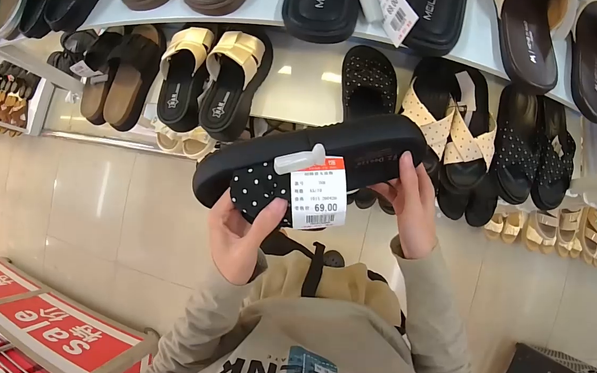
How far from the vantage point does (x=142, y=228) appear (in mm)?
1490

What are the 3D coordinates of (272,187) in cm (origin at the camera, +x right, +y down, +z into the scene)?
(-2.2, 0.1, 28.0)

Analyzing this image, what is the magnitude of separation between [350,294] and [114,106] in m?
0.580

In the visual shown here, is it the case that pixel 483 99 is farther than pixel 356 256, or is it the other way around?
pixel 356 256

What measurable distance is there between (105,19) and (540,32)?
0.466 m

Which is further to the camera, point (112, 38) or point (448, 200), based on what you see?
point (448, 200)

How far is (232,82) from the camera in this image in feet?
1.858

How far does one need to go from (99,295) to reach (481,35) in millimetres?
1848

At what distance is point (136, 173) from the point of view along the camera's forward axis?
5.037 ft

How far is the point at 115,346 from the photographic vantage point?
1.102 meters

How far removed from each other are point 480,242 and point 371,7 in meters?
1.333

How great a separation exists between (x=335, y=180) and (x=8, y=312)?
61.64 inches

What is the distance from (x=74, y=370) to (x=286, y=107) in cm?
110.5

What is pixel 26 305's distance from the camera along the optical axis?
1.088m

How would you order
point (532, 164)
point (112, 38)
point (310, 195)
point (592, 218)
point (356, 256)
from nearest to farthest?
point (310, 195) < point (532, 164) < point (112, 38) < point (592, 218) < point (356, 256)

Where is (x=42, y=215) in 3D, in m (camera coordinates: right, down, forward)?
(-1.570, 0.140, 1.567)

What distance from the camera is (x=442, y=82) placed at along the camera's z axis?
54.0 centimetres

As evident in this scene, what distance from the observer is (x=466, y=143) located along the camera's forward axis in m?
0.501

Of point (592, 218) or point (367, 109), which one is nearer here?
point (367, 109)

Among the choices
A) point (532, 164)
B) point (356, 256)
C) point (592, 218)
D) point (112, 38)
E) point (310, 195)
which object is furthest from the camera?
point (356, 256)

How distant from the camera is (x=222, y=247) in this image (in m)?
0.301

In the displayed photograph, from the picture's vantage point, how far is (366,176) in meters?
0.351

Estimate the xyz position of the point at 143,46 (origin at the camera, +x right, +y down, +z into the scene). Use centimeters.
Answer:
(-31.5, -29.6, 58.3)
